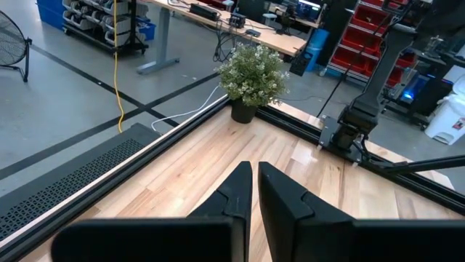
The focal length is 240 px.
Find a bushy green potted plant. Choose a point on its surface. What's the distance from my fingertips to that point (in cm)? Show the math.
Where the fingertips would meet: at (256, 174), depth ~ 11.0 cm
Bushy green potted plant: at (252, 76), depth ~ 58.2 cm
Forward = object depth - fingertip depth = 58.2 - 11.0 = 47.2 cm
Right of the fingertips ~ 3.5 cm
Down from the fingertips ~ -15.8 cm
Straight-line distance = sqrt(forward**2 + right**2 + down**2) = sqrt(47.2**2 + 3.5**2 + (-15.8)**2) = 49.9 cm
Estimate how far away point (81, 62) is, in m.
2.46
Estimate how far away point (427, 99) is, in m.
3.31
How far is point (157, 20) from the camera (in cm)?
350.9
